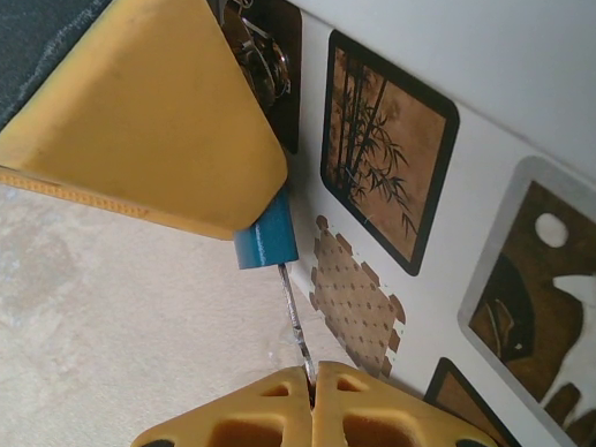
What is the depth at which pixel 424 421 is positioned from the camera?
69 mm

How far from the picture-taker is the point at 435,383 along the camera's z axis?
0.074 meters

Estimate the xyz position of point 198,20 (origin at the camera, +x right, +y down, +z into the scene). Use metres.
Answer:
(-0.014, -0.028, 0.062)

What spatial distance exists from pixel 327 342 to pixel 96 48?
141 millimetres

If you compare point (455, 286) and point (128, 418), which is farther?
point (128, 418)

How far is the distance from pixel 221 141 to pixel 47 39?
0.087 feet

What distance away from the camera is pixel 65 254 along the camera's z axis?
0.246 metres

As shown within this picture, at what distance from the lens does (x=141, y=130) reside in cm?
6.2

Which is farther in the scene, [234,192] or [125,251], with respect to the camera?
[125,251]

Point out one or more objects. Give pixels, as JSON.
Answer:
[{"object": "tiny blue squarish padlock", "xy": [265, 241]}, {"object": "thin silvery key", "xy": [295, 325]}]

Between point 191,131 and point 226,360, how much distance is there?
0.134m

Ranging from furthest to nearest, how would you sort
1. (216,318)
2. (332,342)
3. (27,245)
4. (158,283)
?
(27,245) > (158,283) > (216,318) > (332,342)

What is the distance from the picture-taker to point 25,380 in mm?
205

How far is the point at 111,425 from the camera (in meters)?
0.181

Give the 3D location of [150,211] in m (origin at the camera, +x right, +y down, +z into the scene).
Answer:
(-0.023, -0.002, 0.070)

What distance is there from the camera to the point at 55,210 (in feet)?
0.886

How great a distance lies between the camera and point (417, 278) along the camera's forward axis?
0.226ft

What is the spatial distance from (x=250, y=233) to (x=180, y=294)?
13.2 centimetres
